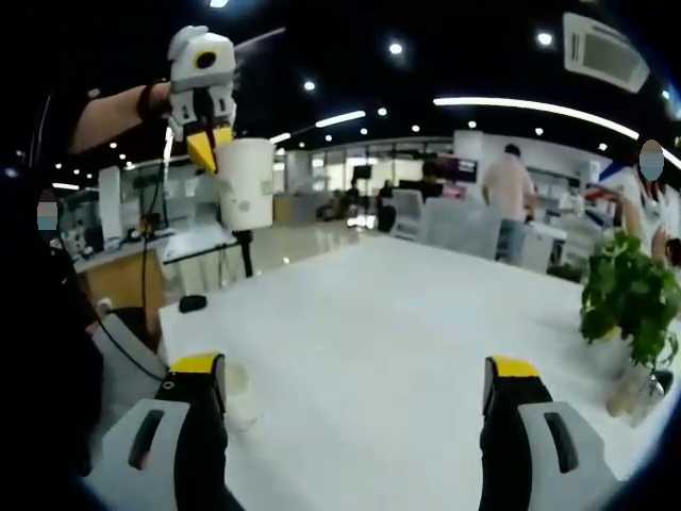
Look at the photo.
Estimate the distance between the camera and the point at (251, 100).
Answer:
I'd say 324.5 cm.
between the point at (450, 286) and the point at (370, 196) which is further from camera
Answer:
The point at (370, 196) is the farther one.
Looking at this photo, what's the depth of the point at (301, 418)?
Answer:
Looks like 26.9 cm.
